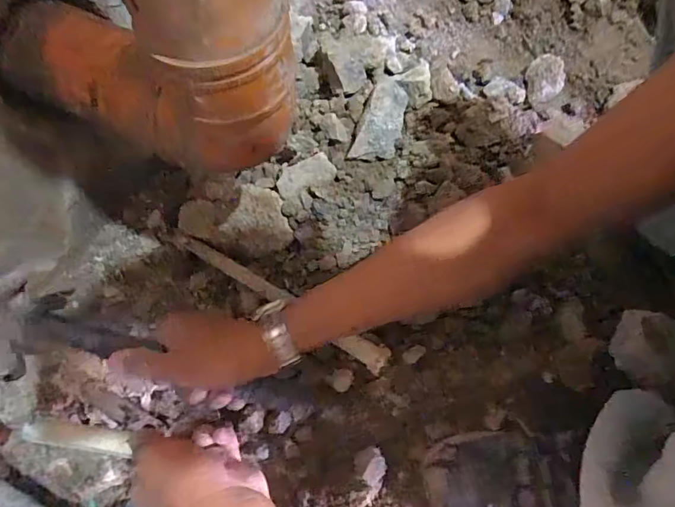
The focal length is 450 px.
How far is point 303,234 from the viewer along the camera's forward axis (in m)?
0.508

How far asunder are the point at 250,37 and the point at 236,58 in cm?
1.3

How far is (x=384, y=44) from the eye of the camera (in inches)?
23.13

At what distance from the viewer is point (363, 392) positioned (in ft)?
1.614

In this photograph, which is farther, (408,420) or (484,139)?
(484,139)

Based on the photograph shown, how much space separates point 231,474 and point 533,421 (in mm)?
322

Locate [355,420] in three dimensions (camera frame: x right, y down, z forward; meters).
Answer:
(0.020, 0.179, 0.482)

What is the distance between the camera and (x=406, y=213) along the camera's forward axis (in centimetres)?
50.4

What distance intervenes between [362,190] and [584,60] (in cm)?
40.8

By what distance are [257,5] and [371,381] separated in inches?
15.17

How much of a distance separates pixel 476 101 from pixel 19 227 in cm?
55.5

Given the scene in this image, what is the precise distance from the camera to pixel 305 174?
1.705ft

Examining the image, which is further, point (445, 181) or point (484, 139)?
point (484, 139)

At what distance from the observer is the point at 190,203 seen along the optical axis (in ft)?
1.636

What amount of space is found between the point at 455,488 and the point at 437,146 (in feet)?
1.212

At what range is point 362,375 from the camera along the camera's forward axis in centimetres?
49.6

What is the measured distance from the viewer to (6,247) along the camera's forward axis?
0.415 metres

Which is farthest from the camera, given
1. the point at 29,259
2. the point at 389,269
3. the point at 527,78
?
the point at 527,78

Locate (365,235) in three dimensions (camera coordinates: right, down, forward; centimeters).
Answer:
(3.1, -2.0, 50.6)

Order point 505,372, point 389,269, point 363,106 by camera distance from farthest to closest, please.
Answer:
point 363,106
point 505,372
point 389,269

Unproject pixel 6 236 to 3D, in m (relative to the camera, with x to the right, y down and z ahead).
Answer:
(-0.305, -0.016, 0.412)

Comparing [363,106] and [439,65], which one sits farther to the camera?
[439,65]

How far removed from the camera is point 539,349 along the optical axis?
50.1cm
